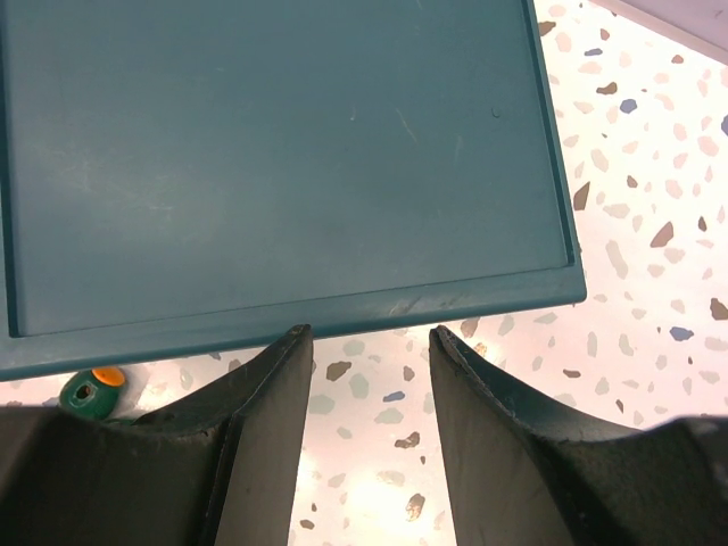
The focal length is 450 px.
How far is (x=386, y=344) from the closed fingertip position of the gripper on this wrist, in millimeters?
188

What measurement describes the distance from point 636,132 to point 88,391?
0.459 metres

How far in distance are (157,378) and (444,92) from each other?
272 millimetres

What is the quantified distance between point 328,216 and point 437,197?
0.148 ft

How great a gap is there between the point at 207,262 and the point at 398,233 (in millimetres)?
76

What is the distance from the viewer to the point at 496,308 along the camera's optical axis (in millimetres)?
178

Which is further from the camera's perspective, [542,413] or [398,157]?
[398,157]

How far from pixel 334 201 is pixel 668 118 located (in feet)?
1.124

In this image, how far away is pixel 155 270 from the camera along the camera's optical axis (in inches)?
6.74

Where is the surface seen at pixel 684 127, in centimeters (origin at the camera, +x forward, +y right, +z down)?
(37.2, 26.2, -12.8)

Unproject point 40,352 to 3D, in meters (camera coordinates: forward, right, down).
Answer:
(0.162, -0.122, 0.026)

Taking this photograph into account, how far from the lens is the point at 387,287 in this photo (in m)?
0.177

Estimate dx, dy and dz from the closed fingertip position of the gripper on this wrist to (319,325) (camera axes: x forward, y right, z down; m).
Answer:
(0.023, -0.019, 0.000)

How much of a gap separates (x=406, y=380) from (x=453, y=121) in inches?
8.02

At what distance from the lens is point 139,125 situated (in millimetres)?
176

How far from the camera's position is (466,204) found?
0.183 m

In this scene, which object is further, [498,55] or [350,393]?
[350,393]

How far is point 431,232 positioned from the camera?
0.181 metres

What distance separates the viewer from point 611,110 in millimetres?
369

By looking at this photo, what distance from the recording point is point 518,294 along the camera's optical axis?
0.586 feet

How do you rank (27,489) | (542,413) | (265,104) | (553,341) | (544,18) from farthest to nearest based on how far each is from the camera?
(544,18) > (553,341) > (265,104) > (542,413) > (27,489)

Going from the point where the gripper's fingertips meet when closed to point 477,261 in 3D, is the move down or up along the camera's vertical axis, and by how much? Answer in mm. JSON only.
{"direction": "up", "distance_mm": 26}

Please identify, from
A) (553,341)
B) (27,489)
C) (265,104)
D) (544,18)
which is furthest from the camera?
(544,18)

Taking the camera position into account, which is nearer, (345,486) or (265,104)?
(265,104)

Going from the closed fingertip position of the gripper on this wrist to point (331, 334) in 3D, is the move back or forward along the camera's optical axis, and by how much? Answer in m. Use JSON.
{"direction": "forward", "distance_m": 0.024}

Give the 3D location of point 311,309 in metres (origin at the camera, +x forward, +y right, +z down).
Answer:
(0.173, -0.024, 0.012)

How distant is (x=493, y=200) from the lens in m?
0.184
